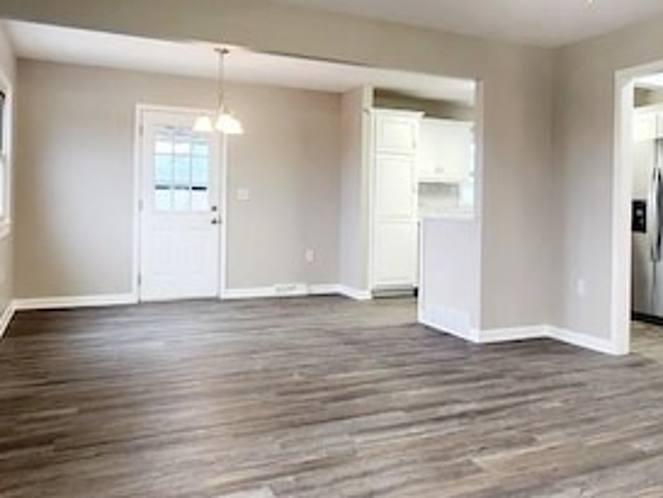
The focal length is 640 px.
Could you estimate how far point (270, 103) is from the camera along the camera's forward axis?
24.1ft

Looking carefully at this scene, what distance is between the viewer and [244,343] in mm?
5094

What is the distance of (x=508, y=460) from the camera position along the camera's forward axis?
2657 mm

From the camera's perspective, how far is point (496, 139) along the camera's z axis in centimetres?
484

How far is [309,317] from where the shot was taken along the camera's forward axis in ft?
20.3

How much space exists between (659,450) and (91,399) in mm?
2892

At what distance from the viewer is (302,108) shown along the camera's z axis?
24.5ft

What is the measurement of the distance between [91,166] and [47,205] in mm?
534

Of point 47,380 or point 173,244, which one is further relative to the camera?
point 173,244

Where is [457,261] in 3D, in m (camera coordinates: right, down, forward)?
(1.09, 0.09, 5.22)

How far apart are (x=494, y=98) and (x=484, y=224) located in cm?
99

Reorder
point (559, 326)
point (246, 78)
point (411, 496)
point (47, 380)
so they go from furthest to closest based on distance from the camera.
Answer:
point (246, 78), point (559, 326), point (47, 380), point (411, 496)

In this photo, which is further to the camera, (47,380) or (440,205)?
(440,205)

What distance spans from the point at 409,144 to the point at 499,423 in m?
4.61

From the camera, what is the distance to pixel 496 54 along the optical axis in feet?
15.6

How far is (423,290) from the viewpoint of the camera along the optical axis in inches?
226

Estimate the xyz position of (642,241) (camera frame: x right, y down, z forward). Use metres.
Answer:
(2.88, -0.07, 5.50)

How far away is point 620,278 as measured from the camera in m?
4.36

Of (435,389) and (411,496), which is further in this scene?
(435,389)

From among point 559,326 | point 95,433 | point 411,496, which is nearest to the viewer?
point 411,496

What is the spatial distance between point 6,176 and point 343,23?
3.08 meters

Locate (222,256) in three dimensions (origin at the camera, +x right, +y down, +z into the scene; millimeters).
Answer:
(-1093, 46, 7321)

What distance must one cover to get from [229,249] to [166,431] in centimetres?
422
